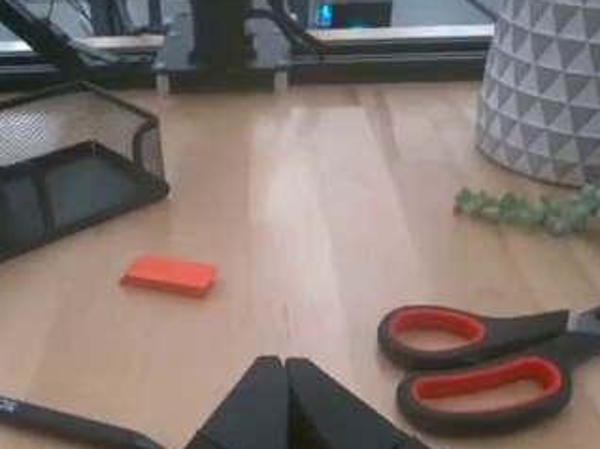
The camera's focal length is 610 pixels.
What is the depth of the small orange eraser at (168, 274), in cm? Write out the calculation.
Physical size ≈ 4.7 cm
Opposite edges: (129, 268), (213, 282)
Size in pixels = sqrt((213 - 129)^2 + (282 - 268)^2) = 85 px
Depth = focal length * physical size / size in pixels = 610 * 4.7 / 85 = 33.7 cm
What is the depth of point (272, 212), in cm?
38.1
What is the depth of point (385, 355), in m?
0.273
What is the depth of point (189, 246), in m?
0.355
